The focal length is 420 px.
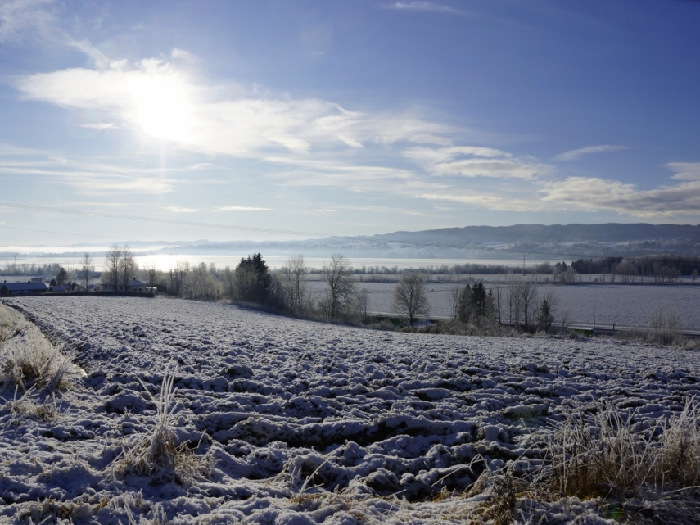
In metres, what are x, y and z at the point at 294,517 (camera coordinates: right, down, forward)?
(-0.53, 2.44, 4.03)

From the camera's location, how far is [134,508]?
418 centimetres

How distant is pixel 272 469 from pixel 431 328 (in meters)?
34.7

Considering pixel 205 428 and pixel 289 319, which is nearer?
pixel 205 428

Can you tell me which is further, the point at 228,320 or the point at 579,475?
the point at 228,320

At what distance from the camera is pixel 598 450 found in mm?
4557

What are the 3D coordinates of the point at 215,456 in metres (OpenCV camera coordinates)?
(-1.79, 2.59, 5.60)

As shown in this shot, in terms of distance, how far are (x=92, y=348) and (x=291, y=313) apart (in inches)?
1366

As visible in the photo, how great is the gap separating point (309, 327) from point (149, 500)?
1831 centimetres

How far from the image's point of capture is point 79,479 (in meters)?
4.62

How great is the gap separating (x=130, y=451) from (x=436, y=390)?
547cm

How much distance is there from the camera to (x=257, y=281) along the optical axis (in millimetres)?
59587

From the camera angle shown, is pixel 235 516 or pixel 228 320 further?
pixel 228 320

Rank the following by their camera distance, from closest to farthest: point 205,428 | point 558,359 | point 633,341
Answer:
point 205,428, point 558,359, point 633,341

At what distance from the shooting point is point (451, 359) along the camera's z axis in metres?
10.8

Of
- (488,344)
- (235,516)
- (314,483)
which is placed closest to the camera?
(235,516)

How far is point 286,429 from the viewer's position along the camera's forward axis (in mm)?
6573

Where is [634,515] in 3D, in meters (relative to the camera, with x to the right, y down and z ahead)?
(2.60, 2.32, 3.87)

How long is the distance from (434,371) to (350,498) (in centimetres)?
536

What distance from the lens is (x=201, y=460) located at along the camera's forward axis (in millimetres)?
5334

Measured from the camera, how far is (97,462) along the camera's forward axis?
16.4ft

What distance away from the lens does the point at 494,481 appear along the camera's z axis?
4.48 m

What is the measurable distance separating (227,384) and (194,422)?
1.94m
